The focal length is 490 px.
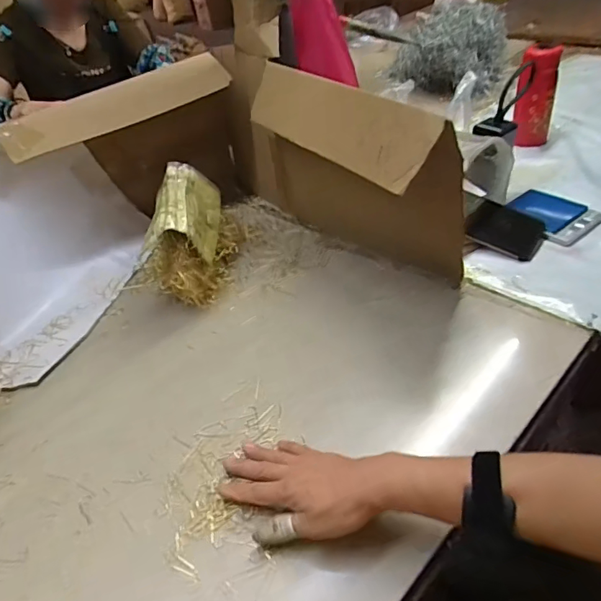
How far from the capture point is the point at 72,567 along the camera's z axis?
1.502ft

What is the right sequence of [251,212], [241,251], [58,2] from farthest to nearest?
[58,2]
[251,212]
[241,251]

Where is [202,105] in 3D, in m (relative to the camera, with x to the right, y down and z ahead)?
(-0.175, -0.349, 0.879)

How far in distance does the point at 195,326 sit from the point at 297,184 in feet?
1.010

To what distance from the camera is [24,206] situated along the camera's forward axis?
76.4 centimetres

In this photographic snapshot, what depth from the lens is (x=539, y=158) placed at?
0.998 meters

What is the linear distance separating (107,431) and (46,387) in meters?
0.136

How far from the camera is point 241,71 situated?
2.840 ft

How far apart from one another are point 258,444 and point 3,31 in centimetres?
139.7

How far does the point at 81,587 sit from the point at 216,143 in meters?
0.751

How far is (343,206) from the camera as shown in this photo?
77.5 centimetres

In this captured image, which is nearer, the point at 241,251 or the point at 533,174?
the point at 241,251

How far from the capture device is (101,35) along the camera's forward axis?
1.448m

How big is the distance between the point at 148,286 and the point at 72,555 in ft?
1.398

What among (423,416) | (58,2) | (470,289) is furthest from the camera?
(58,2)

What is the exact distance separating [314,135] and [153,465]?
0.450m

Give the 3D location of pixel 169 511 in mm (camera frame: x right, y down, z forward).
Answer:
(-128, 207, 483)

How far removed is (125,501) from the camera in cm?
50.2

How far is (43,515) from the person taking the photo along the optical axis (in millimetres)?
504

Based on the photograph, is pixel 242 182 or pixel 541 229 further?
pixel 242 182

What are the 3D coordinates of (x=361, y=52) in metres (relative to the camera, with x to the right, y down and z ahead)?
(0.232, -0.942, 1.867)

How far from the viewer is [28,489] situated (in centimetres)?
52.8

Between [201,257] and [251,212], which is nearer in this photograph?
[201,257]
